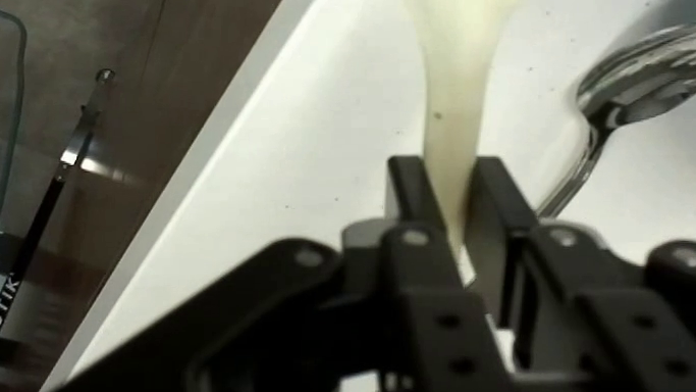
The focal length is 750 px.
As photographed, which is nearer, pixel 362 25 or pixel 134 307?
pixel 362 25

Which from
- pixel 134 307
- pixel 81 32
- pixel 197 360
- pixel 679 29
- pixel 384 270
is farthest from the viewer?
pixel 81 32

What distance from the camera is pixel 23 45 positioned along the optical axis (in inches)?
49.69

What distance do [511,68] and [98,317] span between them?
0.255 m

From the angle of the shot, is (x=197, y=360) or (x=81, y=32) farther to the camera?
(x=81, y=32)

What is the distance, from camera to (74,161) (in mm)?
1142

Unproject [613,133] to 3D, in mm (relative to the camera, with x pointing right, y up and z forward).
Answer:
(106, 25, 304)

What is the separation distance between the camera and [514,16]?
263 mm

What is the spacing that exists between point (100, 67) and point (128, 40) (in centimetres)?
8.3

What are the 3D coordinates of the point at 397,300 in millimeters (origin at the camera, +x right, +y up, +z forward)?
(7, -14, 105)

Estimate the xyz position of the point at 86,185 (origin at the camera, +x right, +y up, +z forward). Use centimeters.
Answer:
(-36.1, 1.5, 101.2)

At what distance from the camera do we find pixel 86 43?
1.261m

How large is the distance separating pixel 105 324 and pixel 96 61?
1005mm

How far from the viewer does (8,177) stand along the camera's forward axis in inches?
58.38

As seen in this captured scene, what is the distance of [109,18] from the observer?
122.7 cm

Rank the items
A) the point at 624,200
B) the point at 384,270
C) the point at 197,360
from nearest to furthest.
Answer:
1. the point at 197,360
2. the point at 384,270
3. the point at 624,200

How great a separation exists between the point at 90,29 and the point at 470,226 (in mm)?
1206

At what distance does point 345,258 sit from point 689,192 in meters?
0.250

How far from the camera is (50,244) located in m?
1.033

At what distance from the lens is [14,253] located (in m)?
1.652

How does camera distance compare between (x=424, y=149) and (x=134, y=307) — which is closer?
(x=424, y=149)

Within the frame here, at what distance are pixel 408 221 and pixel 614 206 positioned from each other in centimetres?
22.4

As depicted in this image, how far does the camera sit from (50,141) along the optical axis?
4.643 feet
